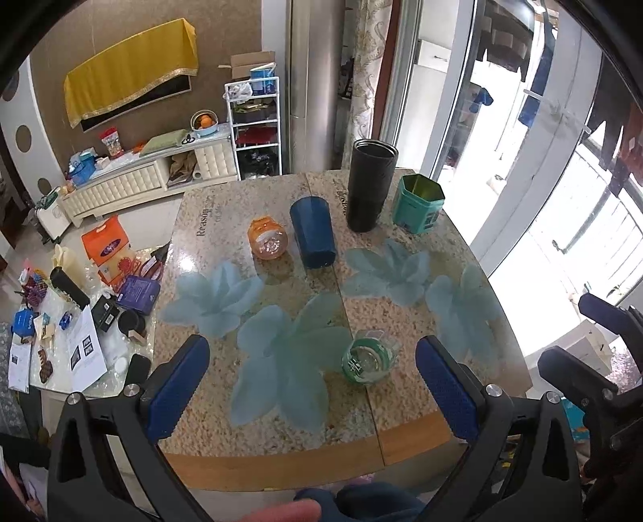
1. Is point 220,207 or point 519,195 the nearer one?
point 220,207
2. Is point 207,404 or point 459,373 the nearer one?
point 459,373
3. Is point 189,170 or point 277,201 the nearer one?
point 277,201
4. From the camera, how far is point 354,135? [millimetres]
1433 millimetres
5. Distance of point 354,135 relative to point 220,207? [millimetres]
1254 millimetres
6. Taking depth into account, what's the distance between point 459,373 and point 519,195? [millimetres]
904 millimetres
